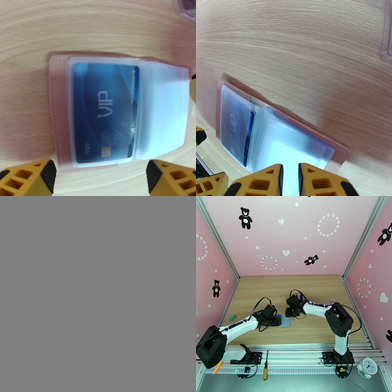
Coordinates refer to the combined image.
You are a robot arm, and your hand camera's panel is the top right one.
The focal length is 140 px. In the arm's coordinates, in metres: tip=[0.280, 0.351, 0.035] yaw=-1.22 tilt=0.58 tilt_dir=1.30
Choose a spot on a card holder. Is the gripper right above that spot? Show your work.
Card holder: at (294, 148)
Where the gripper would land: (305, 153)
Offset right in the picture ≈ -0.010 m
Offset up in the picture ≈ 0.002 m
Picture right, in the arm's axes = (cos(yaw), sin(yaw)) = (cos(-1.22), sin(-1.22)) = (0.344, -0.939)
Picture up, in the arm's axes = (-sin(yaw), cos(yaw)) = (0.939, 0.344)
Move = offset right × picture right + offset up × picture up = -0.010 × (0.344, -0.939) + 0.002 × (0.939, 0.344) = (-0.002, 0.010) m
Target = tip + move = (0.280, 0.351) + (-0.002, 0.010) = (0.278, 0.361) m
Distance to move = √((-0.002)² + 0.010²) = 0.010 m
Lined up (within 0.02 m)? 0.010 < 0.02, so yes
